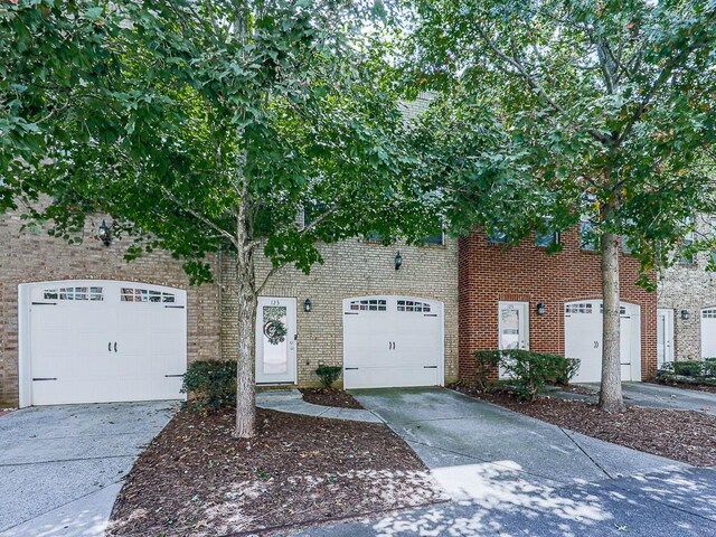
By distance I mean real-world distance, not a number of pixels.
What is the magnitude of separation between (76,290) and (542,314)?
33.0ft

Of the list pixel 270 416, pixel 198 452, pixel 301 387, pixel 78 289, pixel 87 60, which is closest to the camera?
pixel 87 60

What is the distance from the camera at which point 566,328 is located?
10.1 m

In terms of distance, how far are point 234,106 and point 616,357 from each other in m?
7.09

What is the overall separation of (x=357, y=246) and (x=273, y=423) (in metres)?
4.58

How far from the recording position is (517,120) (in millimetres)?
4965

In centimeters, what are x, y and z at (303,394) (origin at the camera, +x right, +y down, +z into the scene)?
(-110, 254, 797)

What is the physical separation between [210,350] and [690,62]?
8983mm

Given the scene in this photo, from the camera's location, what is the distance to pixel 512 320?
9.90m

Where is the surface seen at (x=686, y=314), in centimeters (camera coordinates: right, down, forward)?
(938, 133, 1127)

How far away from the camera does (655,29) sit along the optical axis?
4.87 m

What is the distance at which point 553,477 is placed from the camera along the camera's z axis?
14.1 feet

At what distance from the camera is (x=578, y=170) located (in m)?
6.27

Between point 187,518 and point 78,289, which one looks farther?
point 78,289

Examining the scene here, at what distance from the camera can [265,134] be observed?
10.4 ft

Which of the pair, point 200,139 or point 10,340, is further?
point 10,340

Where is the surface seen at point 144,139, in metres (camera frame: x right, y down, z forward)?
(-1.95, -1.18, 3.61)

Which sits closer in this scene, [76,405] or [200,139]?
[200,139]

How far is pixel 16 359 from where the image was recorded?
6766mm

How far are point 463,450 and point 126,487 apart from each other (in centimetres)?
376

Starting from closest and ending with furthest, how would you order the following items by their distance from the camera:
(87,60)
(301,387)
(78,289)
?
(87,60) < (78,289) < (301,387)

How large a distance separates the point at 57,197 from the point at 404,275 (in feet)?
21.8

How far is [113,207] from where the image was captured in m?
5.02
